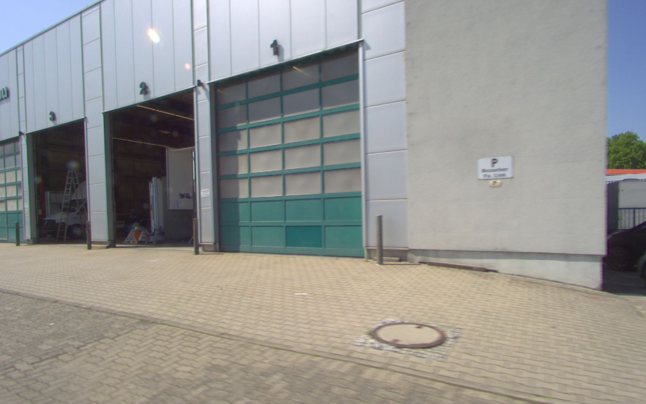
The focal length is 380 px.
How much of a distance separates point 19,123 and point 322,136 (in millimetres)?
15821

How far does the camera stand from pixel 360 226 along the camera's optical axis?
29.4 feet

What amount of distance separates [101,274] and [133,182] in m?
28.0

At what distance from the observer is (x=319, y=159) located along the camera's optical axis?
949 centimetres

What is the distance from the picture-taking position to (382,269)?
7.57 meters

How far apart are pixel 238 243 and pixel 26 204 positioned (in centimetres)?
1248

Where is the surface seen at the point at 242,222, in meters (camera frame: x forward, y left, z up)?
(10.67, 2.28, -0.57)

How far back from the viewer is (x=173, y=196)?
1495 centimetres

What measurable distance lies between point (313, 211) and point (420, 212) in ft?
9.09

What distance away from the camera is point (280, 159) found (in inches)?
398

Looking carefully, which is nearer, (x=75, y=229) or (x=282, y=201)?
(x=282, y=201)

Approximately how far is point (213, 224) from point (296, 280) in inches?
191

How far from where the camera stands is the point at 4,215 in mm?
18334

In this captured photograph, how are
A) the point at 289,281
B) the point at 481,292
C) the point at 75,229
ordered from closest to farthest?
1. the point at 481,292
2. the point at 289,281
3. the point at 75,229

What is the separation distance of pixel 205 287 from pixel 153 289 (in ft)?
3.03

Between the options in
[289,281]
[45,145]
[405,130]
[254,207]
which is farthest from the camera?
[45,145]

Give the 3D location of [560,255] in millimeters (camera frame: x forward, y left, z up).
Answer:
(6845, -4168, -909)

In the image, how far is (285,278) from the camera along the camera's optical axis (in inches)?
280

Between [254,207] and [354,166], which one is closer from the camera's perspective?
[354,166]

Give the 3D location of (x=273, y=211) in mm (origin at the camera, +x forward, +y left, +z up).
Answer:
(10164, 1338, -242)

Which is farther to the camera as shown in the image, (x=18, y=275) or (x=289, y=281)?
(x=18, y=275)

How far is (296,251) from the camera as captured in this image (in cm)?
980

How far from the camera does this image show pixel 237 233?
10790 millimetres
